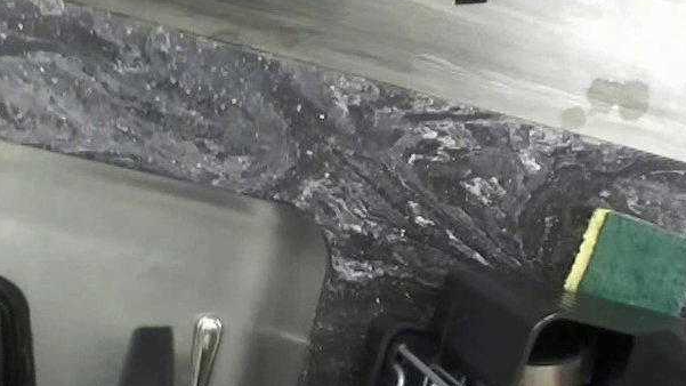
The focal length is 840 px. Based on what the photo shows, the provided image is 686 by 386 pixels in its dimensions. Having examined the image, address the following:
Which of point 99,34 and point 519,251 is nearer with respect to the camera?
point 99,34

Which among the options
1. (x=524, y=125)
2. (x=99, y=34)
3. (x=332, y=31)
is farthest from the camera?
(x=332, y=31)

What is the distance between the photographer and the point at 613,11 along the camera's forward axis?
5.104 ft

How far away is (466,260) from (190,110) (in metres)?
0.21

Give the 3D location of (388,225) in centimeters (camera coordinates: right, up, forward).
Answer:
(2.9, -2.2, 55.1)

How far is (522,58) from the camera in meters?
1.52

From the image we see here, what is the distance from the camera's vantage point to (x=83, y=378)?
64.5 cm

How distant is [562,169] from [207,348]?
0.30 metres

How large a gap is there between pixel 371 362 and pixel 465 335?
84 mm

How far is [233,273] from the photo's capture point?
65.3cm

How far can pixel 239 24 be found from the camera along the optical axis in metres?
1.36

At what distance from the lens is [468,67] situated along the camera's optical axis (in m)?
1.50

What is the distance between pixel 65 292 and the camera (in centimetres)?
62.6

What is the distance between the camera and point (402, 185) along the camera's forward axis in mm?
549

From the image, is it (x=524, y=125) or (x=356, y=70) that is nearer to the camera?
(x=524, y=125)

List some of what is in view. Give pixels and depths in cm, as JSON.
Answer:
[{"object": "sponge", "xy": [639, 263], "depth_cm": 58.5}]

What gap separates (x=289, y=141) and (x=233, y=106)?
0.134ft

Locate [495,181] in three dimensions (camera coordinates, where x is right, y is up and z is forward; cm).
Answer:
(9.8, 0.7, 56.3)
